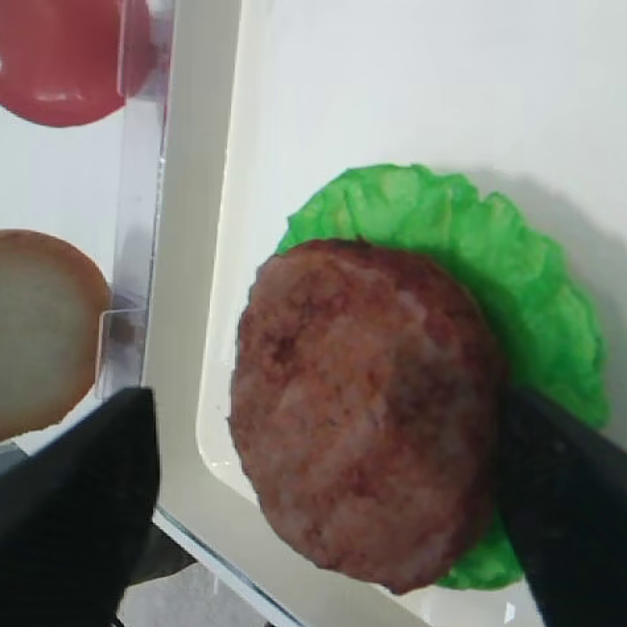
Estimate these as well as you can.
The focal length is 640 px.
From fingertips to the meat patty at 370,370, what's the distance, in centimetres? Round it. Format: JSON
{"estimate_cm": 4}
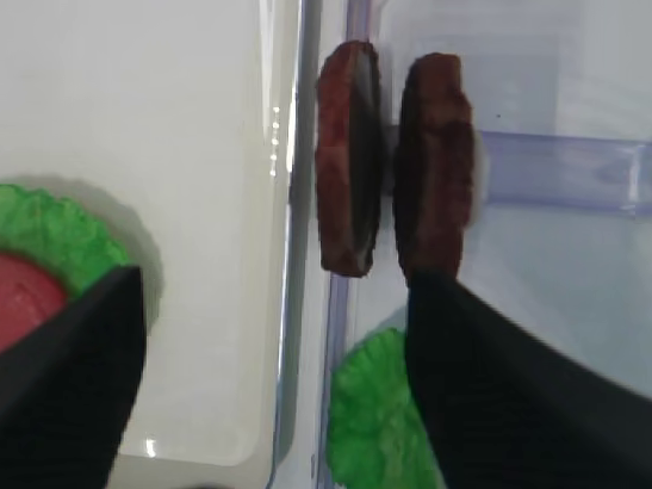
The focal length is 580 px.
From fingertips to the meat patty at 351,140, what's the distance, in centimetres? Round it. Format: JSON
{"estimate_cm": 8}
